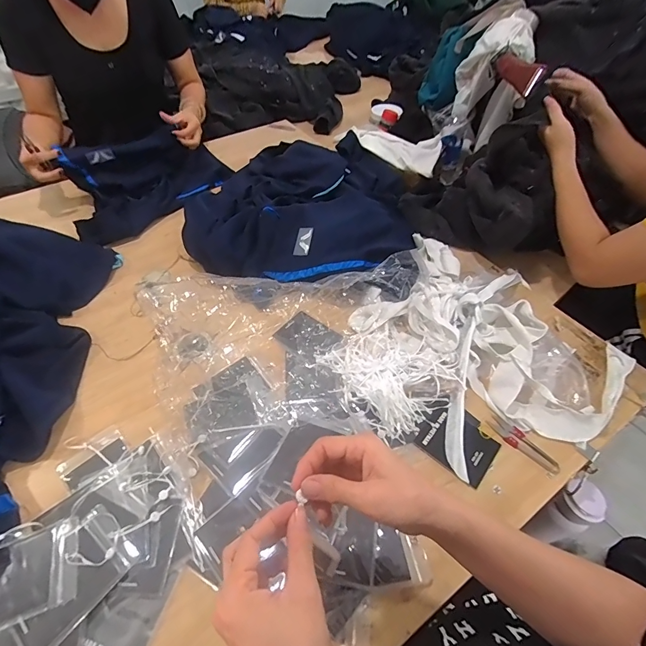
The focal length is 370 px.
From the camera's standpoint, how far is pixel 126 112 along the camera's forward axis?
101.6 centimetres

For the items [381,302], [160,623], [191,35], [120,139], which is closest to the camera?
[160,623]

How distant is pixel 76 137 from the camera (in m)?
1.076

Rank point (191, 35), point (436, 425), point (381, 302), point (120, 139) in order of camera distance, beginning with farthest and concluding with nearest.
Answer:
point (191, 35)
point (120, 139)
point (381, 302)
point (436, 425)

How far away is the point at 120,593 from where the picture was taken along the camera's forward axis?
419 millimetres

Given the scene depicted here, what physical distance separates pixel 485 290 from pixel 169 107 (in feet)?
3.291

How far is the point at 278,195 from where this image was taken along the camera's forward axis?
2.606 feet

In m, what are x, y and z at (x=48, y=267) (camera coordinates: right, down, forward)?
(-0.511, -0.104, 0.693)

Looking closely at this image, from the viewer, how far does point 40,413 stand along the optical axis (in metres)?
0.542

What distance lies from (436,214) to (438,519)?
66.8cm

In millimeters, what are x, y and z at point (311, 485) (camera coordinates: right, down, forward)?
(-9, 130, 299)

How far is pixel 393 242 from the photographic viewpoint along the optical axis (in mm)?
726

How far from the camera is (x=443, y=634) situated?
1.233ft

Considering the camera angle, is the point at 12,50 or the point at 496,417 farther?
the point at 12,50

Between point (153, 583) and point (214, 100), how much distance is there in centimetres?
129.5

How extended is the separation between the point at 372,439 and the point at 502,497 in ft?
0.960

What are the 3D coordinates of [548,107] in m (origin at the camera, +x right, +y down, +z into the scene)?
(0.411, -0.393, 0.678)

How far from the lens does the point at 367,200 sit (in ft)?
2.476

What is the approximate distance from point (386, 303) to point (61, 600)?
1.908 ft

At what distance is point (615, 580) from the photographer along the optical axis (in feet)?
0.993

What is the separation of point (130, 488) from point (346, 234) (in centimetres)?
52.8

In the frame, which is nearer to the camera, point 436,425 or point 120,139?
point 436,425

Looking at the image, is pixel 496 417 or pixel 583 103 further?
pixel 583 103
